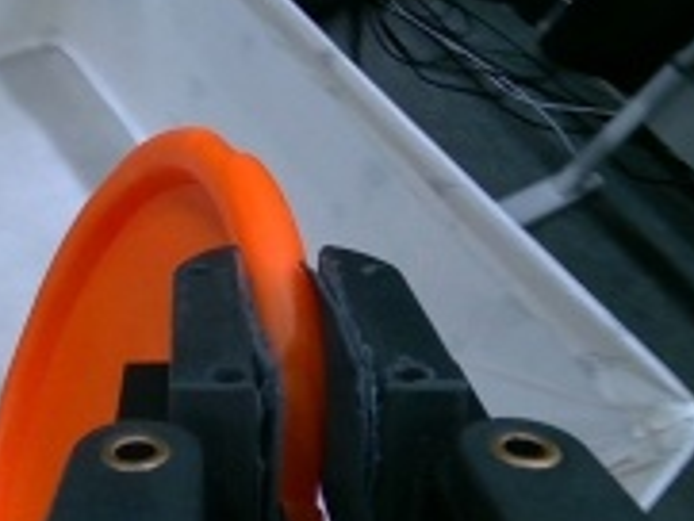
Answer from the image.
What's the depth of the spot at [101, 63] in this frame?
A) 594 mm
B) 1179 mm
A
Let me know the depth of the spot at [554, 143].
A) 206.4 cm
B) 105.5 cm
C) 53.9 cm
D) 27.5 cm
A
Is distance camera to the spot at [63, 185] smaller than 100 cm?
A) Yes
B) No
A
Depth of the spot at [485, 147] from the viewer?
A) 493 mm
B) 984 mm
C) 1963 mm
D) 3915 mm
C
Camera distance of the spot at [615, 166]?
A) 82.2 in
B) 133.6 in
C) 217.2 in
A
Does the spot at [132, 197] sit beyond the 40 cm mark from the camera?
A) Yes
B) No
B
